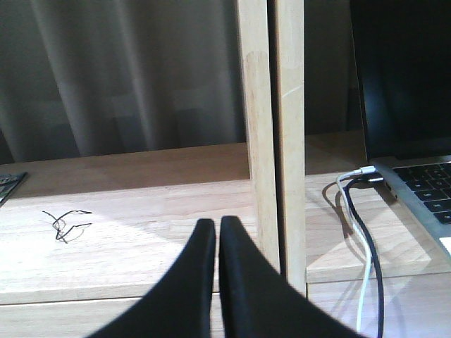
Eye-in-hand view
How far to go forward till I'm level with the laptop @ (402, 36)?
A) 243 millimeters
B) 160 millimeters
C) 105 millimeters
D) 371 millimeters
D)
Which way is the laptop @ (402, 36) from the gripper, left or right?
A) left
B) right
B)
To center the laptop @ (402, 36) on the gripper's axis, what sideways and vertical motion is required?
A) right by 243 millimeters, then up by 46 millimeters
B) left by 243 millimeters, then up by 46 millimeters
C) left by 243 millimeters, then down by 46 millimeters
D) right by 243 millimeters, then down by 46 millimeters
A)
